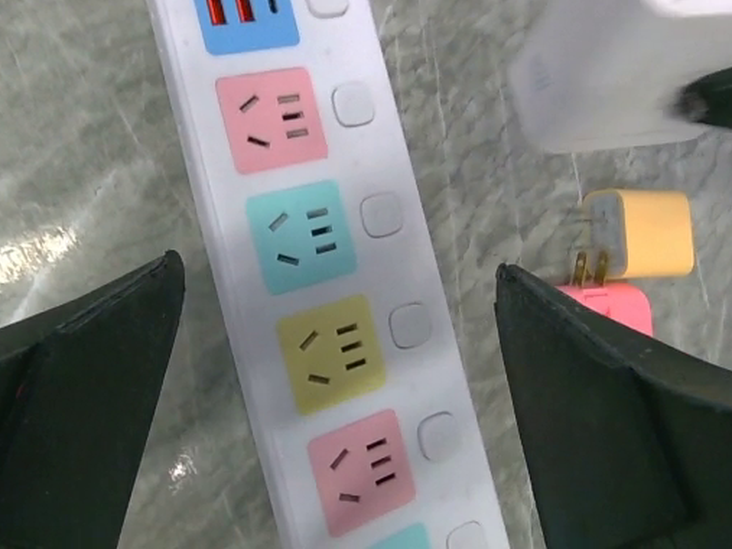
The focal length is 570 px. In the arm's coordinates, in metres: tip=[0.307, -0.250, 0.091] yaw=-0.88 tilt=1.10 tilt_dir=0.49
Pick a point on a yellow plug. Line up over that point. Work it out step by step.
Yellow plug: at (643, 227)
Where the gripper would land: (291, 280)
Offset right in the picture ≈ 0.165 m
Offset up in the picture ≈ 0.028 m
Picture right, in the arm's axes = (cos(yaw), sin(yaw)) = (cos(-0.88), sin(-0.88)) = (0.637, -0.771)
Picture up, in the arm's axes = (-sin(yaw), cos(yaw)) = (0.771, 0.637)
Move = offset right × picture right + offset up × picture up = 0.165 × (0.637, -0.771) + 0.028 × (0.771, 0.637) = (0.127, -0.109) m
Goal = tip + move = (0.307, -0.250) + (0.127, -0.109) = (0.434, -0.359) m
Length of the move = √(0.127² + (-0.109)²) = 0.167 m
Lined up to begin with (within 0.02 m)? 0.167 ≥ 0.02, so no
